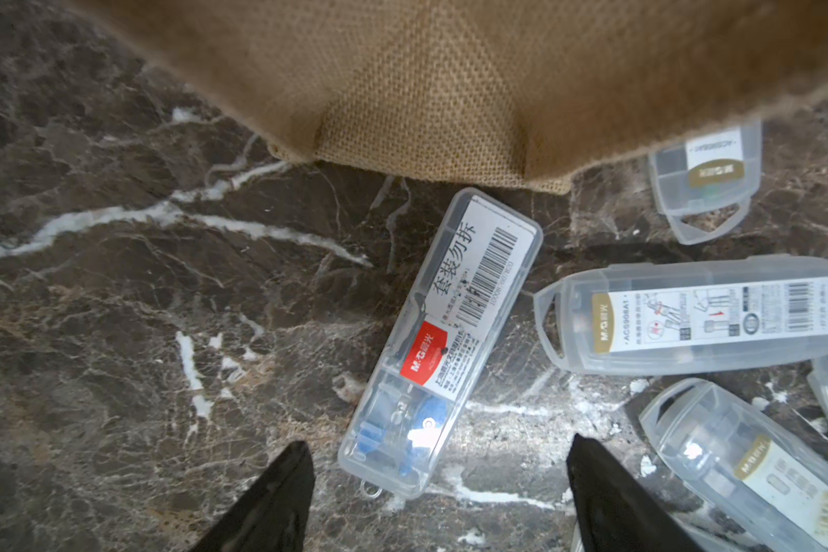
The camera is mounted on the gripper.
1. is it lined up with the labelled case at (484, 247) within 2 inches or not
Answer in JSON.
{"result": true}
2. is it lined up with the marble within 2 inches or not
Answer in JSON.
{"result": false}
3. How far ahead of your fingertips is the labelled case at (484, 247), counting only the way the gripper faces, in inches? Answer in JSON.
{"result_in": 2.7}
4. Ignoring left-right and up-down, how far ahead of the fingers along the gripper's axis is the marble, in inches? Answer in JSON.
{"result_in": 2.9}
